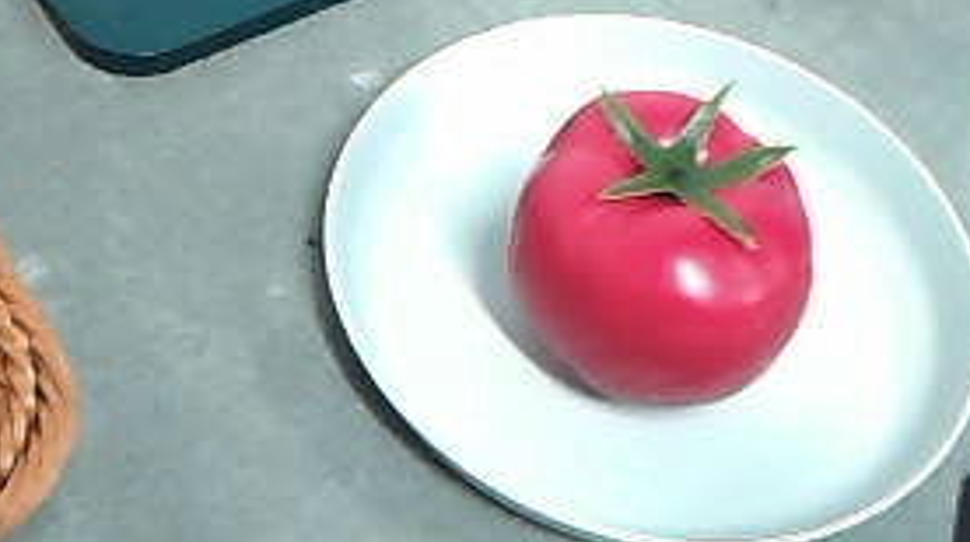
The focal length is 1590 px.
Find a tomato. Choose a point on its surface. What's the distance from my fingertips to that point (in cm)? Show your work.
Where the fingertips would meet: at (389, 516), depth: about 12.3 cm
Tomato: at (656, 253), depth: about 41.1 cm
Ahead = object depth - fingertip depth = 41.1 - 12.3 = 28.8 cm
Right of the fingertips: about 7.2 cm
Down from the fingertips: about 0.1 cm
Distance = sqrt(ahead^2 + right^2 + down^2) = sqrt(28.8^2 + 7.2^2 + 0.1^2) = 29.7 cm
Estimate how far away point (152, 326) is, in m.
0.44
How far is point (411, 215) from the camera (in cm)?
46.9
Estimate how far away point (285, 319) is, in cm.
44.6
